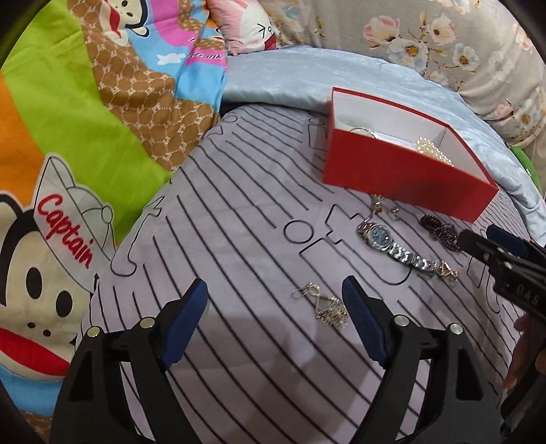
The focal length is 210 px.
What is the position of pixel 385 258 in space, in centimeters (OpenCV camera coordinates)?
(9.9, 3.2, 16.3)

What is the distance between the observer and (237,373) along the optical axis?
0.356 feet

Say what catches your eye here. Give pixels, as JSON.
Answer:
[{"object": "jade bangle", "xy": [348, 119]}]

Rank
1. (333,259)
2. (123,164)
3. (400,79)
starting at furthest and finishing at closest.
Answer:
(400,79)
(123,164)
(333,259)

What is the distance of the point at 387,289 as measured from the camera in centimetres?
14.6

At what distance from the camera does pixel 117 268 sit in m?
0.145

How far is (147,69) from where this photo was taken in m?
0.249

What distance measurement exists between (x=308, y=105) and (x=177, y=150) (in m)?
0.233

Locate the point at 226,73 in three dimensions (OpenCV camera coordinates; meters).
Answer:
(-0.105, -0.336, 0.381)

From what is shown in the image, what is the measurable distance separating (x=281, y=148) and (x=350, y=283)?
7.76 inches

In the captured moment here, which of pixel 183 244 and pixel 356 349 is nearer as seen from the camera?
pixel 356 349

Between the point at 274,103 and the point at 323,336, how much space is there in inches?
14.01

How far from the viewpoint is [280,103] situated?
32.9 cm

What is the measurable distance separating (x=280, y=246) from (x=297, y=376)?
9.9 cm

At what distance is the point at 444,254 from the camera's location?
0.163m

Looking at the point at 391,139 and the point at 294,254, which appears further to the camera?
the point at 391,139

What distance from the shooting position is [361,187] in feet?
0.681

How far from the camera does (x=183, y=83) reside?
0.312 meters
